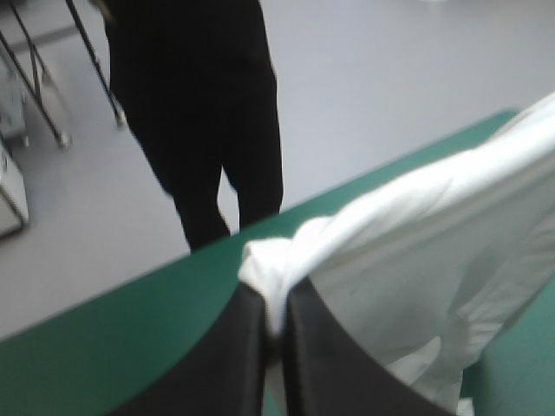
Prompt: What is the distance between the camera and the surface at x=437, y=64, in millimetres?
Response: ~2571 millimetres.

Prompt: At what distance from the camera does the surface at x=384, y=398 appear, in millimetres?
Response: ~62 millimetres.

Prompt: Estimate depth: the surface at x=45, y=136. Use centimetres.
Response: ~288.2 centimetres.

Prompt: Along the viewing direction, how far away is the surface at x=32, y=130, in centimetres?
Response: ~295.4 centimetres.

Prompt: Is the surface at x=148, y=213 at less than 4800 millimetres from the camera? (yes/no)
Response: Yes.

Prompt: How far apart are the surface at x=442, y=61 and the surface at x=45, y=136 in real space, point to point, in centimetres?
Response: ~257.9 centimetres.

